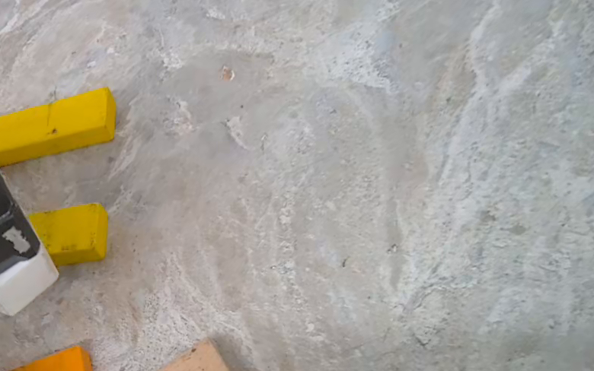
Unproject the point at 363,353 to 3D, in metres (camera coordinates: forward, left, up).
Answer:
(0.246, -0.030, -0.073)

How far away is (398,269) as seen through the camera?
267 mm

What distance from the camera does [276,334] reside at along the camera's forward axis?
0.829 feet

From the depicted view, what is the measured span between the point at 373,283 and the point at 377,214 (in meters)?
0.036

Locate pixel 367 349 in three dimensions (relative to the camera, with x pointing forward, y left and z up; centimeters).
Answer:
(24.7, -3.2, -7.1)

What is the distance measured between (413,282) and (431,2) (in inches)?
6.30

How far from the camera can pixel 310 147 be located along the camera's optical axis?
30.8 centimetres

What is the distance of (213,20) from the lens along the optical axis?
0.368 metres

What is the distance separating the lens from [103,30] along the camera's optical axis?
37.9 cm

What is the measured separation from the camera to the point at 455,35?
33.7cm

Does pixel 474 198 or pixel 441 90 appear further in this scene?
pixel 441 90

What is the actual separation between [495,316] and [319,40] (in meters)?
0.178

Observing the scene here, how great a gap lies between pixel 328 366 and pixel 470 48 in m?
0.178

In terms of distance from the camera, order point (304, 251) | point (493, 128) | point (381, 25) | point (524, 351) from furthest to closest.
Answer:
1. point (381, 25)
2. point (493, 128)
3. point (304, 251)
4. point (524, 351)

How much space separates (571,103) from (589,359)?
118mm

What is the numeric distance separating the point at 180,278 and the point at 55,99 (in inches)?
6.66

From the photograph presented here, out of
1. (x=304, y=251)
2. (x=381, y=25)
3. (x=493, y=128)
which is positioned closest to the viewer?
(x=304, y=251)

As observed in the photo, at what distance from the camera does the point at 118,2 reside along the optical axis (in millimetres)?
391

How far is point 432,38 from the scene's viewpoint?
1.108 feet

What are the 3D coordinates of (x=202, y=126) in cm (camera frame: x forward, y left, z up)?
(32.4, 5.8, 3.3)

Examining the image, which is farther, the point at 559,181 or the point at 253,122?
the point at 253,122

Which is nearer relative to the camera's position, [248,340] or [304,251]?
[248,340]

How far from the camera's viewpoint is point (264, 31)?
0.357 metres
